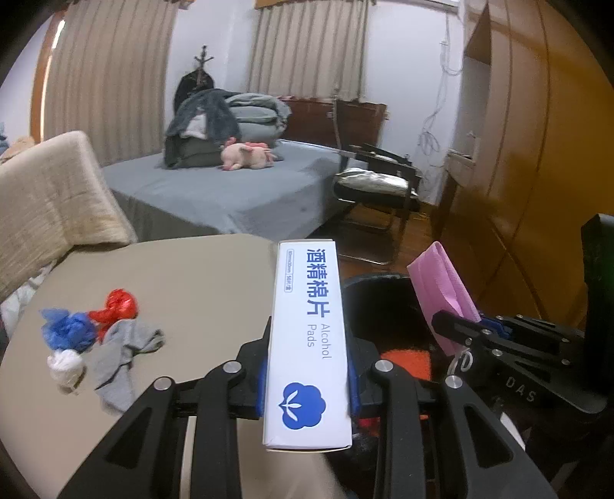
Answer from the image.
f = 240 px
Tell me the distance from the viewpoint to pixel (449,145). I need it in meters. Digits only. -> 1.84
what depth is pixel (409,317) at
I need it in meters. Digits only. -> 0.43
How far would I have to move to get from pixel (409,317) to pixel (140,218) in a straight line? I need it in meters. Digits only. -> 1.14
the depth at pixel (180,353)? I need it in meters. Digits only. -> 0.26
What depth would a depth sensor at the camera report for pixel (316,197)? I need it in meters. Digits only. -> 1.27
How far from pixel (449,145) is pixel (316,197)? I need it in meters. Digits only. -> 1.70
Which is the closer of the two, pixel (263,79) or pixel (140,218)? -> pixel (140,218)
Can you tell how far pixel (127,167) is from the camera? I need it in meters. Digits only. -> 1.27
